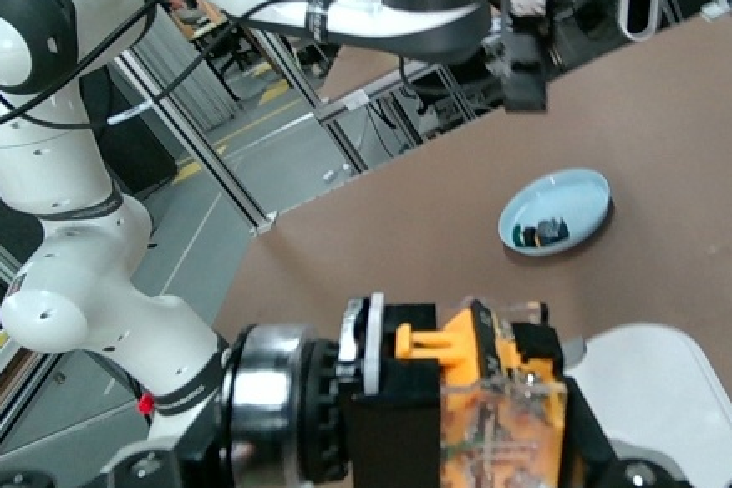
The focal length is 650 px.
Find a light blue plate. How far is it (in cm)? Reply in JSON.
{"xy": [555, 211], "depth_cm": 100.6}
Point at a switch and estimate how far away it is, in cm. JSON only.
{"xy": [482, 423], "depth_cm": 12.0}
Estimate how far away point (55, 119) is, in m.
0.661
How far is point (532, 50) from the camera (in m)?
0.481
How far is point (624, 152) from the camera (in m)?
1.077
